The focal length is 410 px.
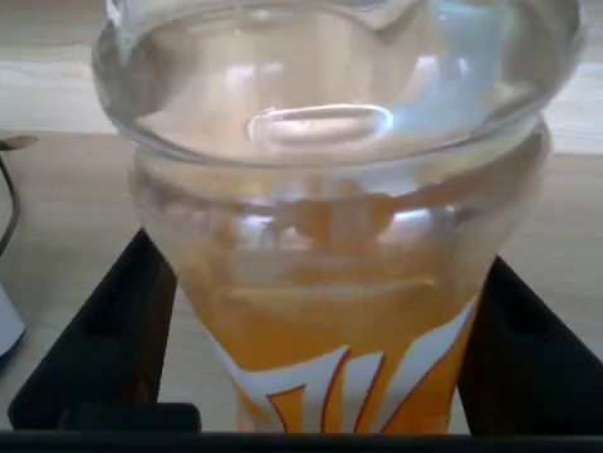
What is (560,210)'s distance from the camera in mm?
352

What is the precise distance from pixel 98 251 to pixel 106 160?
174 millimetres

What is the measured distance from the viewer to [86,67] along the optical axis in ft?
1.468

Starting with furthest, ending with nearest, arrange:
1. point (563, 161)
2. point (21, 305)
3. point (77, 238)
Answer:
point (563, 161) > point (77, 238) > point (21, 305)

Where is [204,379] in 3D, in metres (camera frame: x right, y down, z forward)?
(-0.050, 0.078, 0.206)

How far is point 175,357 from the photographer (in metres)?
0.216

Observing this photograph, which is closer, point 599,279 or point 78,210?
point 599,279

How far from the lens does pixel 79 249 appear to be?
29.7 centimetres

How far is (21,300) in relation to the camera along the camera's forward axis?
0.254 metres

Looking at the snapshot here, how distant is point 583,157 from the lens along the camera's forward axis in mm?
422

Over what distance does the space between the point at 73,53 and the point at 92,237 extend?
0.257 metres

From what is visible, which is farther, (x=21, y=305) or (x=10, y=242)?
(x=10, y=242)

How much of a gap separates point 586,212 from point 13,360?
1.382 ft

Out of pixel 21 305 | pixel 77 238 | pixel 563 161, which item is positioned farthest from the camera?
pixel 563 161

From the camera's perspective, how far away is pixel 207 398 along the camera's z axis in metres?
0.197

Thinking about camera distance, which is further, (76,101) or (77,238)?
(76,101)

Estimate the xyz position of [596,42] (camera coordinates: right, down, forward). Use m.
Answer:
(0.251, -0.158, 0.369)

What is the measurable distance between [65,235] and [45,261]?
32 millimetres

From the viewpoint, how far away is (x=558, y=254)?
1.007 feet

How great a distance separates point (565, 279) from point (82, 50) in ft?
1.647

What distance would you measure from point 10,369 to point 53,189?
0.222 meters

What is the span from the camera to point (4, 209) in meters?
0.350

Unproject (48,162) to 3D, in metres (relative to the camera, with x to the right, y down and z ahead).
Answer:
(-0.274, -0.069, 0.425)
